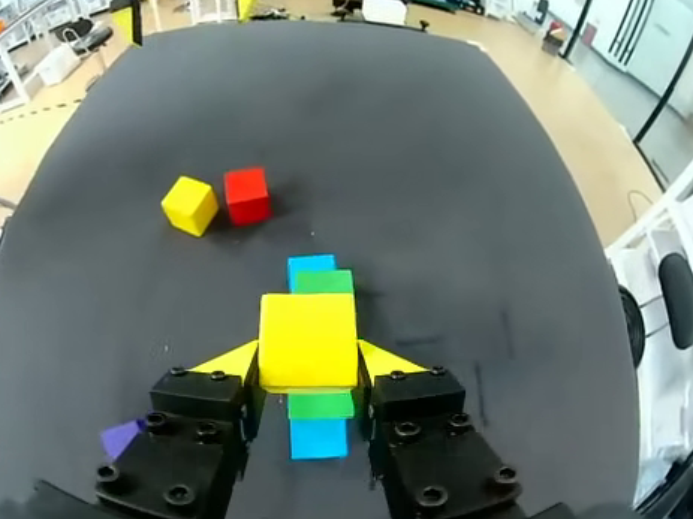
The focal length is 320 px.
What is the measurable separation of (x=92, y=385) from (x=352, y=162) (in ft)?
0.958

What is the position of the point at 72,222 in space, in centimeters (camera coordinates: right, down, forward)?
(-25.6, -2.9, 21.3)

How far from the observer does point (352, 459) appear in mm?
173

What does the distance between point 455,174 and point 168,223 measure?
0.887 ft

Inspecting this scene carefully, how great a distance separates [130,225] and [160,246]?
4.1 centimetres

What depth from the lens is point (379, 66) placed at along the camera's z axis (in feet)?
1.246

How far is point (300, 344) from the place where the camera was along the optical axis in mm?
91

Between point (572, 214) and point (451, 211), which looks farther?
point (572, 214)

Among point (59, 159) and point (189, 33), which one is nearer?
point (59, 159)

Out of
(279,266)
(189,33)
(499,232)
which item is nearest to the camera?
(279,266)

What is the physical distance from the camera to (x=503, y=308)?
0.771 ft

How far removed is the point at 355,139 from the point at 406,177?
2.56 inches

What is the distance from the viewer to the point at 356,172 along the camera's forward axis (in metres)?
0.279

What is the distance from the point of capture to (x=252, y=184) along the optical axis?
22.2cm

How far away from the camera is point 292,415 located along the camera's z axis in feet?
0.427

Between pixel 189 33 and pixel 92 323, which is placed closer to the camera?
pixel 92 323

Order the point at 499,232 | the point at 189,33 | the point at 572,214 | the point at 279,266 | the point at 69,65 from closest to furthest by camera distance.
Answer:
1. the point at 279,266
2. the point at 499,232
3. the point at 572,214
4. the point at 189,33
5. the point at 69,65

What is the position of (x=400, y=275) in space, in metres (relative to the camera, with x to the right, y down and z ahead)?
(0.041, 0.013, 0.237)

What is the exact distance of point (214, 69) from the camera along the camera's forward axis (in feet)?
1.115

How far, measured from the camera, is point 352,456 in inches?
6.85

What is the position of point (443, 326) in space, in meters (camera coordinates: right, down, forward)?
(0.072, 0.050, 0.223)

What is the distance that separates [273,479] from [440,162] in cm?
30.9

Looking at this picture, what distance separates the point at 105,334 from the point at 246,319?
0.113m
